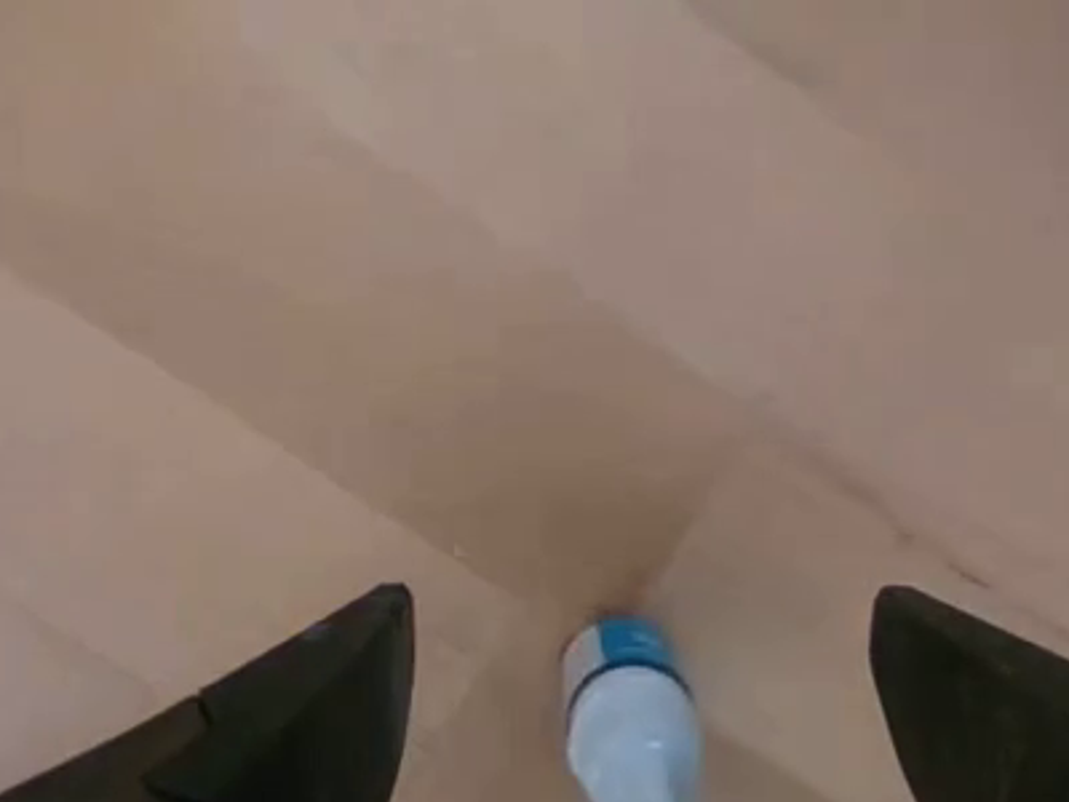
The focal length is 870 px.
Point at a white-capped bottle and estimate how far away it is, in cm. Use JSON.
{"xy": [632, 725], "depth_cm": 10.8}
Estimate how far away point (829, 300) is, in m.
0.135
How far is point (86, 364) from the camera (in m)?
0.135
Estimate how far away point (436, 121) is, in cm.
13.1
